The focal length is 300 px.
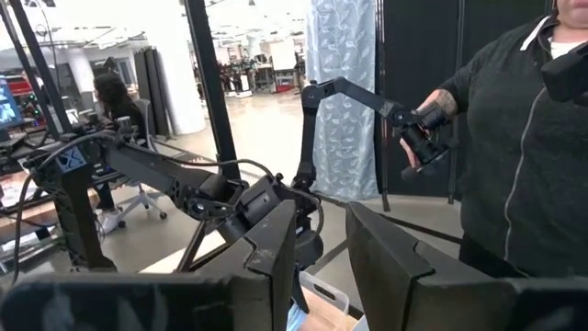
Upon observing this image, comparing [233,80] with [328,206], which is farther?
[233,80]

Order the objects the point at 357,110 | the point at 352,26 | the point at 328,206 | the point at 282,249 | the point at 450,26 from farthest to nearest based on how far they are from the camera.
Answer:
the point at 328,206
the point at 357,110
the point at 352,26
the point at 450,26
the point at 282,249

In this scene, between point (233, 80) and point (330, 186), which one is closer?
point (330, 186)

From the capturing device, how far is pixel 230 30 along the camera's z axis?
5.537 meters

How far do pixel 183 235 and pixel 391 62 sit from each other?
218.6 cm

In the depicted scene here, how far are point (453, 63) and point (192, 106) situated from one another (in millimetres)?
4346

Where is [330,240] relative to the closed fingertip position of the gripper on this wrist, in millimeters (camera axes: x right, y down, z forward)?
(251, 528, 2147)

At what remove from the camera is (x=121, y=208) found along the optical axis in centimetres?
293.2

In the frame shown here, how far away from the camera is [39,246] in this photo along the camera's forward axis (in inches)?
88.30

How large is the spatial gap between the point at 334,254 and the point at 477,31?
1741 millimetres

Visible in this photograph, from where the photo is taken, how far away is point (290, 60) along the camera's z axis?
5.921 m

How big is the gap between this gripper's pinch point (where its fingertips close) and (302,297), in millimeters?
453

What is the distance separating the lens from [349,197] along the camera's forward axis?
2797 millimetres

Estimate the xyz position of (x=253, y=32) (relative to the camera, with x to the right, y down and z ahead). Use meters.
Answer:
(-0.814, -2.578, 5.645)

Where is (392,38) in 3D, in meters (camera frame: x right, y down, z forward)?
(0.701, -0.940, 2.141)

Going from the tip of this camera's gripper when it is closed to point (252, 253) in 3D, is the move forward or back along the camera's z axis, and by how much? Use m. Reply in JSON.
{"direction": "back", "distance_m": 0.042}

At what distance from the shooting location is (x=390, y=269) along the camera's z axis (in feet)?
0.226

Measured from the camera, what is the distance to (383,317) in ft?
0.244

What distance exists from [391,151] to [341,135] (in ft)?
1.477

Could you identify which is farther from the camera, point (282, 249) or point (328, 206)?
point (328, 206)

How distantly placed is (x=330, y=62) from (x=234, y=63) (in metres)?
3.858

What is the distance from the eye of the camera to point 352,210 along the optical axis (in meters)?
0.098

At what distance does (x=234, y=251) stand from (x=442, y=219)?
2.519 meters

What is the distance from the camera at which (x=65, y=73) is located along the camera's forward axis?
4.332m

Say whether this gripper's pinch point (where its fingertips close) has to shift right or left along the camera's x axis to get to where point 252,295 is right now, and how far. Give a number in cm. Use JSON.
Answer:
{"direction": "left", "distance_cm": 1.6}

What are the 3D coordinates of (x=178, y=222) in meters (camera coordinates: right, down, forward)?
(-1.093, 0.511, 2.770)

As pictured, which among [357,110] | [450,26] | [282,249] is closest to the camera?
[282,249]
